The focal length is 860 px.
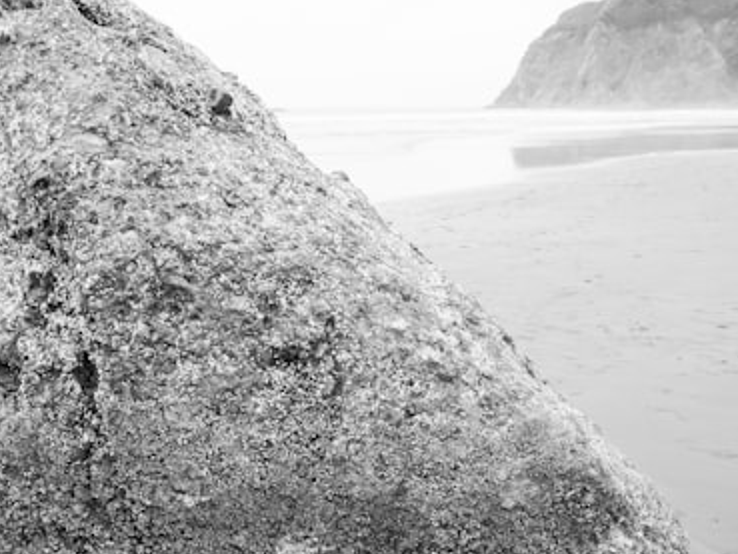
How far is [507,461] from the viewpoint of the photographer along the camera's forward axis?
2.79m

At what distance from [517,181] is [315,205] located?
14.3m

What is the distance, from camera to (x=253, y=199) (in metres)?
2.90

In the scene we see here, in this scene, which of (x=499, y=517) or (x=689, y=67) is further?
(x=689, y=67)

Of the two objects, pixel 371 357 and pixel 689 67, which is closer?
pixel 371 357

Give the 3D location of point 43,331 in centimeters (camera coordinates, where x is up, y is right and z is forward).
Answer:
(-17, -103, 260)

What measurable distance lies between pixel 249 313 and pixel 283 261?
216 millimetres

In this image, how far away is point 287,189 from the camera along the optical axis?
3038mm

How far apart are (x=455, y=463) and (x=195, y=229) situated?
42.0 inches

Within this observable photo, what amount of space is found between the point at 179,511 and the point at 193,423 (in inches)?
11.1

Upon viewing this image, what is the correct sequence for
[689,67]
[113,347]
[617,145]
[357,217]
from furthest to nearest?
1. [689,67]
2. [617,145]
3. [357,217]
4. [113,347]

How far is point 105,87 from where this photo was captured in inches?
115

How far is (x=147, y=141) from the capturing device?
285 cm

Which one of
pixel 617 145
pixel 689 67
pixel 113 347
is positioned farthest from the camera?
pixel 689 67

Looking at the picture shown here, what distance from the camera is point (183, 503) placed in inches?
103

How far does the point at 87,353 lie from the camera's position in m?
2.58

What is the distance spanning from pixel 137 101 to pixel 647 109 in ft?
209

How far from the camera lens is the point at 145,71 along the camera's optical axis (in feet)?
10.0

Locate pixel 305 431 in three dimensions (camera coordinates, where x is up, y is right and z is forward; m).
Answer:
(-0.47, -0.21, 2.69)

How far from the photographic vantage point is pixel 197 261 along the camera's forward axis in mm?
2682

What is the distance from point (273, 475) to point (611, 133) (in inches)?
1222

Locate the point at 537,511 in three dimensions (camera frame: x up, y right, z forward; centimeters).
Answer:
(-70, 46, 280)

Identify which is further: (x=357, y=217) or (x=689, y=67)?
(x=689, y=67)
